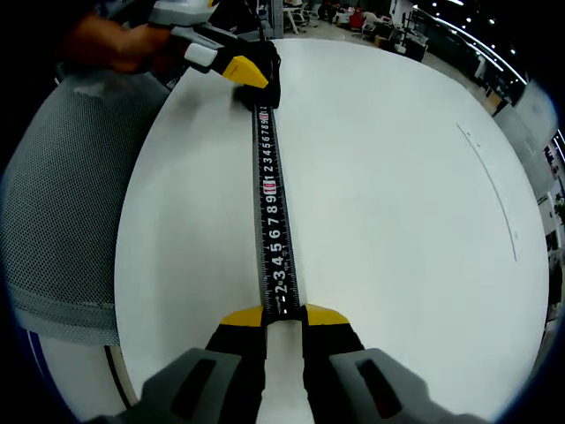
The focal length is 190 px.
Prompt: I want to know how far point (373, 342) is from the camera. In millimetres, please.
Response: The camera sees point (373, 342) at a depth of 113 mm.

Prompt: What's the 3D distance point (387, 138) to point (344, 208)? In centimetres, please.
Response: The distance of point (387, 138) from point (344, 208) is about 12 cm.

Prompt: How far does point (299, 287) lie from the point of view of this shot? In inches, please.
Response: The camera is separated from point (299, 287) by 5 in.

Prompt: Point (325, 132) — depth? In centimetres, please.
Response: From where the picture was taken, point (325, 132) is about 19 cm away.

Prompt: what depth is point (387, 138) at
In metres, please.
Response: The distance between the lens and point (387, 138) is 0.19 m.

